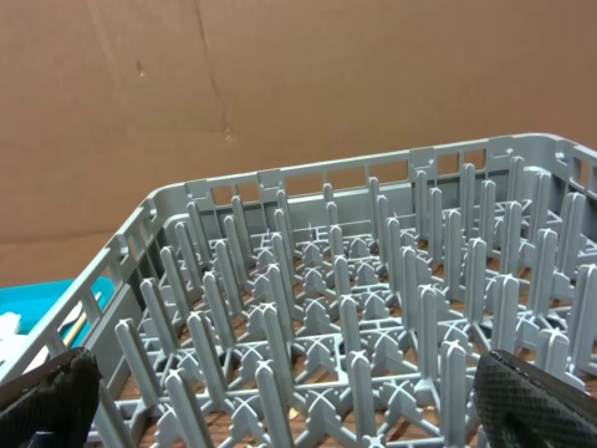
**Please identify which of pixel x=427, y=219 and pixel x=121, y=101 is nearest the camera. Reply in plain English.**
The nearer one is pixel x=427, y=219.

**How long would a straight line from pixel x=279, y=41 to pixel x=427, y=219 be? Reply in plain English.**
Roughly 300 mm in a straight line.

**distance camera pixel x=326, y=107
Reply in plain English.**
566 mm.

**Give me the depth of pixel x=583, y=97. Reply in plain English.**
Roughly 545 mm from the viewpoint.

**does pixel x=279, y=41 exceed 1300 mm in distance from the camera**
no

